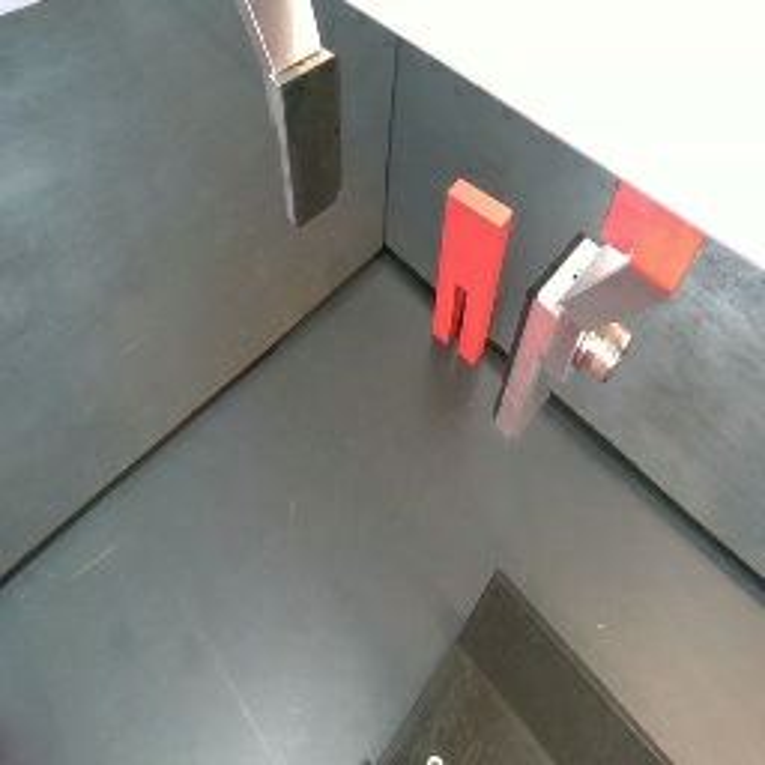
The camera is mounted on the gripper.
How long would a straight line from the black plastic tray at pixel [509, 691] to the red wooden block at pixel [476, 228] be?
About 0.201 m, straight-line.

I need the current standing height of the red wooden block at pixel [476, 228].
Its top is 0.101 m up.

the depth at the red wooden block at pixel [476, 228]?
Depth: 0.293 m.

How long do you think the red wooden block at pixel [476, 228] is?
Roughly 0.100 m at its longest.

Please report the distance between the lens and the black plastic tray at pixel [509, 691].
0.247 m, roughly.

